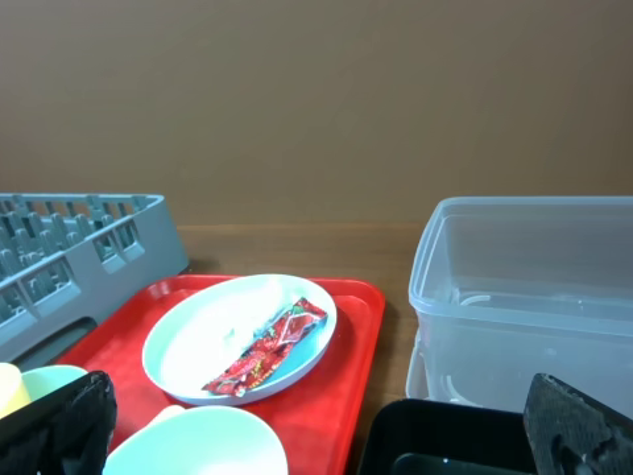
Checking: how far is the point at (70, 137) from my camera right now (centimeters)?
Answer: 74.1 cm.
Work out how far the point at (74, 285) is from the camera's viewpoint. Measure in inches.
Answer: 17.7 in.
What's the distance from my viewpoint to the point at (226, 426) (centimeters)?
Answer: 27.9 cm.
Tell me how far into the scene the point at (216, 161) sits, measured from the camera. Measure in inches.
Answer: 26.6 in.
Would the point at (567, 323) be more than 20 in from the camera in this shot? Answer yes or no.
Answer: No.
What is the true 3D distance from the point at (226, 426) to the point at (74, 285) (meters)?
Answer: 0.269 m.
